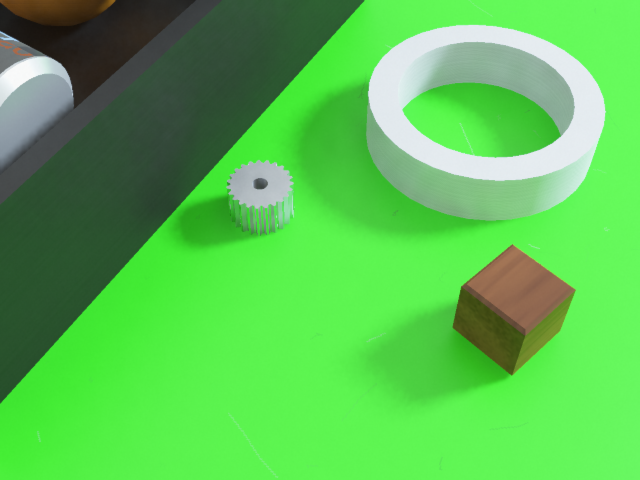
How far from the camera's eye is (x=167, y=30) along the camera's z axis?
12.48 inches

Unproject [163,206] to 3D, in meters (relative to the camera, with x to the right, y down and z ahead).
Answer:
(-0.064, -0.014, 0.350)

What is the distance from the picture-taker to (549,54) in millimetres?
389

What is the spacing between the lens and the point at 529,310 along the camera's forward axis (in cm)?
29.3

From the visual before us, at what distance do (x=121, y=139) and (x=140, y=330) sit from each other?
7.2 cm

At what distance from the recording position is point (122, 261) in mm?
338

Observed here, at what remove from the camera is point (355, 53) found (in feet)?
1.404

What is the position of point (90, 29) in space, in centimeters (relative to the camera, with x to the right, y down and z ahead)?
(-11.7, -10.7, 43.6)

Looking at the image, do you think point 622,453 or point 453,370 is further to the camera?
point 453,370

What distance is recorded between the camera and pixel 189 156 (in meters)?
0.354

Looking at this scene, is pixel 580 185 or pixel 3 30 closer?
pixel 580 185

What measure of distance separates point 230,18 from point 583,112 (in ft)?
0.503

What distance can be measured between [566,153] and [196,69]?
0.152 metres

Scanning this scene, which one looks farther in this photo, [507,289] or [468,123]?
[468,123]

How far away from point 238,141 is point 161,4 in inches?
4.36

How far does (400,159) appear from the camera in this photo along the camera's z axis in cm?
35.4

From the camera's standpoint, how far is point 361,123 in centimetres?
39.5
